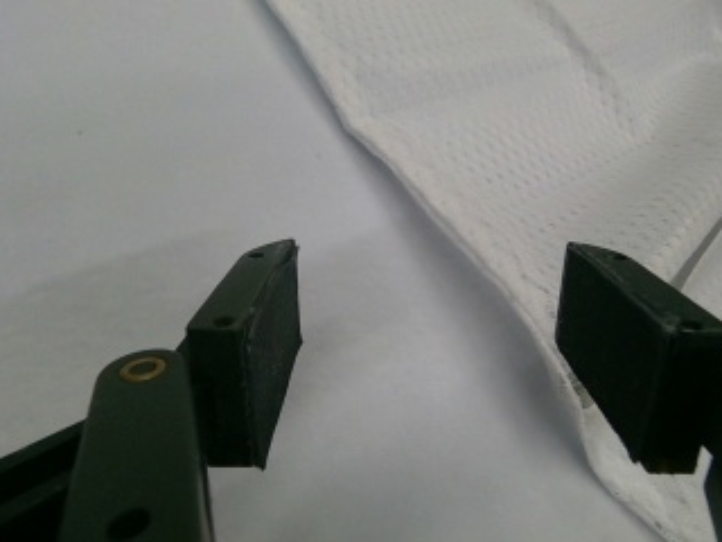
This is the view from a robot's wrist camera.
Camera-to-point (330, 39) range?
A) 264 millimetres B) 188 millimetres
B

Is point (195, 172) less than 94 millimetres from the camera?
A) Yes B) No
B

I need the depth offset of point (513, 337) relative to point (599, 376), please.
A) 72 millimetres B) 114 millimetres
A

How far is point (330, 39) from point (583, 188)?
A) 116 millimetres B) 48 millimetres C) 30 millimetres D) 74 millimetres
A

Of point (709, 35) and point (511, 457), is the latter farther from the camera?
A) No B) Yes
A

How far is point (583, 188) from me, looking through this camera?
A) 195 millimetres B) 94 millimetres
A

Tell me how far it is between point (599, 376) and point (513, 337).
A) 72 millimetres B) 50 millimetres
A

